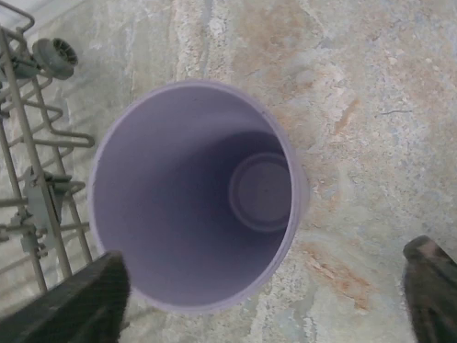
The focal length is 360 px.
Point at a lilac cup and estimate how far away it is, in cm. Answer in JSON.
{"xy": [191, 193], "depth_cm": 20.7}
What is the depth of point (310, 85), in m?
0.259
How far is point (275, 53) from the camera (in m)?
0.270
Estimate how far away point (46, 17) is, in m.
0.347
